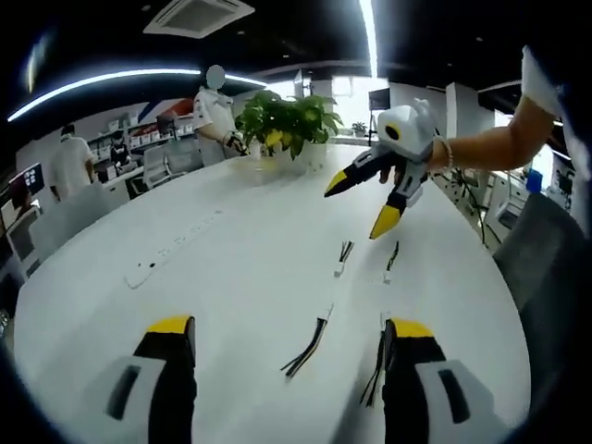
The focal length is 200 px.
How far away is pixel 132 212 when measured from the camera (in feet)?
1.641

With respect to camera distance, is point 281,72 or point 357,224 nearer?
point 357,224

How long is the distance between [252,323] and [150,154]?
9.042 feet

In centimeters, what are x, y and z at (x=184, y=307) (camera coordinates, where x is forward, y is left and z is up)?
(19.4, 13.2, -9.4)

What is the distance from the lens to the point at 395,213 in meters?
0.227

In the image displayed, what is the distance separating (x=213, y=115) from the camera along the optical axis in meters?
1.113

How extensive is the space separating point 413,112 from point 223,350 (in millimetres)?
347

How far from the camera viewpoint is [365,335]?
0.526 feet

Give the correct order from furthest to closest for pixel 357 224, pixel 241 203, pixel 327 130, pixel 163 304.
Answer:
1. pixel 327 130
2. pixel 241 203
3. pixel 357 224
4. pixel 163 304

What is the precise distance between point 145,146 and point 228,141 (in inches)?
191.64

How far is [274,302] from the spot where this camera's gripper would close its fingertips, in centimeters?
9.0

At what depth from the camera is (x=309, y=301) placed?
20.6cm

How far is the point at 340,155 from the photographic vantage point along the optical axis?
3.518 ft

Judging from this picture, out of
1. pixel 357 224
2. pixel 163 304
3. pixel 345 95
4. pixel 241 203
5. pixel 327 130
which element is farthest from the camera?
pixel 345 95

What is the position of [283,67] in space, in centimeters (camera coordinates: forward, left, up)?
(410.7, 30.7, 455.8)

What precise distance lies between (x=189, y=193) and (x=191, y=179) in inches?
9.39

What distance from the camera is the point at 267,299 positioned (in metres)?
0.210

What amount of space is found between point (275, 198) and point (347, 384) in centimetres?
42.8

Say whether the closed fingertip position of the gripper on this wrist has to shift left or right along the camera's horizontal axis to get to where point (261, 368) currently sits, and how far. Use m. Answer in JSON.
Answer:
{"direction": "left", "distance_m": 0.026}

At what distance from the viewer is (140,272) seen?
245mm

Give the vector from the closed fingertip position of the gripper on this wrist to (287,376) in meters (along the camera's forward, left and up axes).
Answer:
(0.007, 0.004, -0.073)

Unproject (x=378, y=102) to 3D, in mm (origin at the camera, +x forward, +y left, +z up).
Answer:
(2268, -1264, 1907)

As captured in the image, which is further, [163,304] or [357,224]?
[357,224]

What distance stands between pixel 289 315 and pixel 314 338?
3.9 centimetres

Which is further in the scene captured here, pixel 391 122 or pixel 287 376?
pixel 391 122

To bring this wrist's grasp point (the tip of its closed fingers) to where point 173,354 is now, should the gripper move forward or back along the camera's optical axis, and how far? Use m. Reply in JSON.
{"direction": "back", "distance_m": 0.065}

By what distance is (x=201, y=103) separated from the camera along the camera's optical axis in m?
1.048
